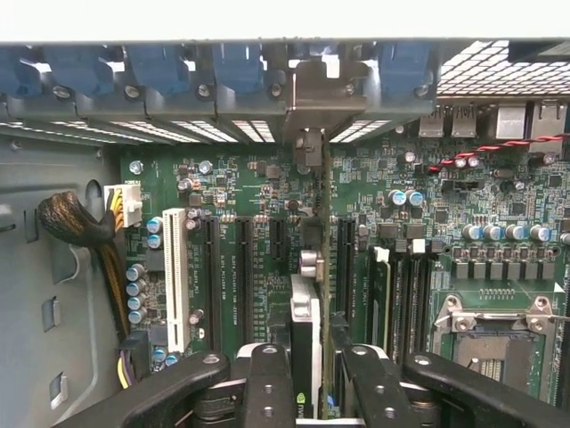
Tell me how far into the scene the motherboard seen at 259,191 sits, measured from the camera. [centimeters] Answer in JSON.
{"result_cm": 21.0}
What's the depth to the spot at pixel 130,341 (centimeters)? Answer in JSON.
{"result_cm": 21.0}
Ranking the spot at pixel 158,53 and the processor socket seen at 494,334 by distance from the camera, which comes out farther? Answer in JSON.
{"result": "processor socket seen at 494,334"}
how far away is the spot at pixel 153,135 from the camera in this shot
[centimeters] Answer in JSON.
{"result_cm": 15.5}
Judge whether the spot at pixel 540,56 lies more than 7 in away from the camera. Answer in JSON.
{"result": false}
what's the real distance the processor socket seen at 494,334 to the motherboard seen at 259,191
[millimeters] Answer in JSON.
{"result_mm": 171}
